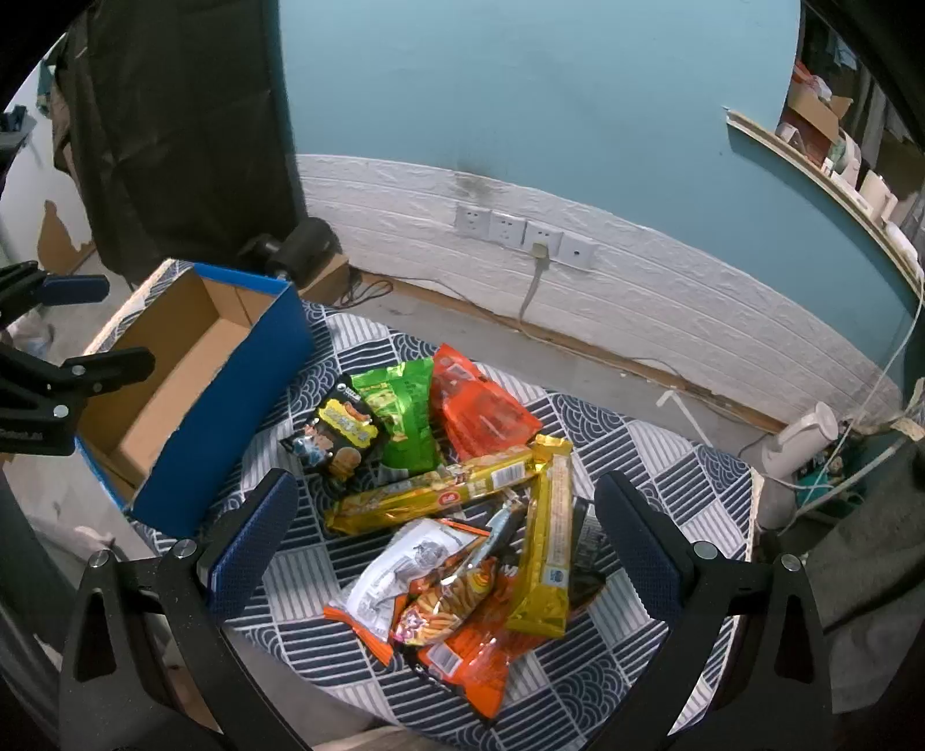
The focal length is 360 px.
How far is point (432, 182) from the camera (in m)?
0.762
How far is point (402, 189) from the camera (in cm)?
80.8
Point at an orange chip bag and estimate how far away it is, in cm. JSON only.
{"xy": [488, 647], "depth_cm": 21.1}
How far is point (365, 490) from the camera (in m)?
0.356
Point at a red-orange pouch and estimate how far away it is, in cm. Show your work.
Pixel: (479, 410)
Endpoints: (446, 437), (495, 382)
Apparent size = √((495 − 446)² + (437 − 382)²) = 74 px
Real size ≈ 8.5 cm
Depth = focal length × real size / apparent size = 360 × 8.5 / 74 = 41.4 cm
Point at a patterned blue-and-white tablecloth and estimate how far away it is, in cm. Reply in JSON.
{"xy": [653, 451], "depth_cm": 37.6}
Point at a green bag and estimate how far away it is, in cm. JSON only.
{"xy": [404, 416], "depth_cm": 32.6}
